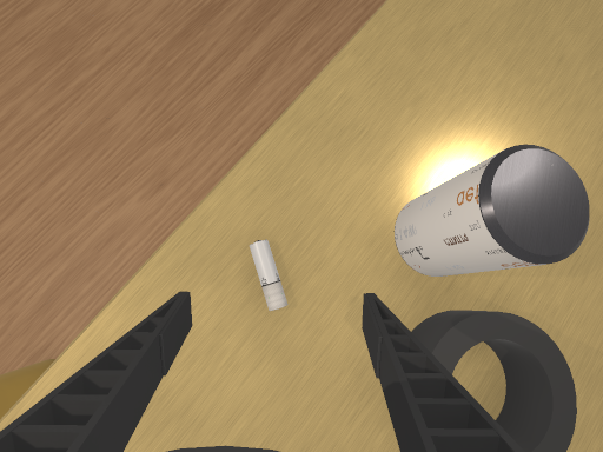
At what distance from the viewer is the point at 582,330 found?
34.2 centimetres

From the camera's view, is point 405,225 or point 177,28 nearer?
point 405,225

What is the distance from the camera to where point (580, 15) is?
15.84 inches

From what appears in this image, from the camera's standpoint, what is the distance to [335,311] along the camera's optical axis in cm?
30.9

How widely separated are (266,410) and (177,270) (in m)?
0.118

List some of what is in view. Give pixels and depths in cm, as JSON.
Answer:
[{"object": "battery", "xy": [267, 274], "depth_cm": 29.1}, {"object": "can", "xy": [496, 215], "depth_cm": 20.9}]

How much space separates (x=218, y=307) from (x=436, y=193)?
0.561ft

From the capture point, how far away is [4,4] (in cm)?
107.0

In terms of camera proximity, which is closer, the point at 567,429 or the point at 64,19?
the point at 567,429

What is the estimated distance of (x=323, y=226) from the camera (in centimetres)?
31.9

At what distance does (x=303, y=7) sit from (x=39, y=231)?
0.952m

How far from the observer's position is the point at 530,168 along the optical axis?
0.217 meters

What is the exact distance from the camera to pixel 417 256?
0.297 m

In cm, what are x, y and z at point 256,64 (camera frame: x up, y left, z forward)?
(46.1, 12.9, 116.3)

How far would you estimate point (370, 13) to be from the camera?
1259mm

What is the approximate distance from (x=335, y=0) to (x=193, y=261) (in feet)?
3.937

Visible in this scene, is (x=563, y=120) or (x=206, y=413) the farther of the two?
(x=563, y=120)

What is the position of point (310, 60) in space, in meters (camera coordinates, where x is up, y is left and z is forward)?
(0.484, -0.026, 1.194)
